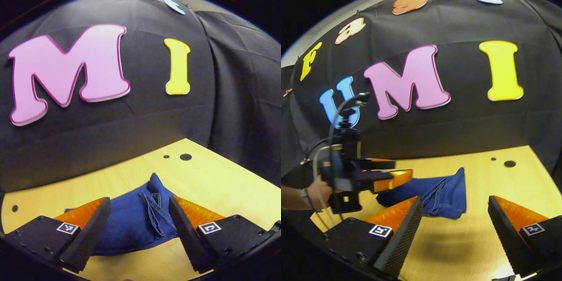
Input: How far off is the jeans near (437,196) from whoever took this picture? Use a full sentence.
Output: The depth of the jeans near (437,196) is 16.3 in.
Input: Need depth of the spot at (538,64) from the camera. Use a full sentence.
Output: The camera sees the spot at (538,64) at a depth of 12.1 in.
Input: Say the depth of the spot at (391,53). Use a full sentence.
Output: Looking through the camera, the spot at (391,53) is about 19.3 in away.
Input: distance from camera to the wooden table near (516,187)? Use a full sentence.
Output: The distance from the camera to the wooden table near (516,187) is 13.0 in.
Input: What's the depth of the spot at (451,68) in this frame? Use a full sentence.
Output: Along the camera's viewing axis, the spot at (451,68) is 17.9 in out.
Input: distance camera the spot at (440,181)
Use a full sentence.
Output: Along the camera's viewing axis, the spot at (440,181) is 21.4 in out.
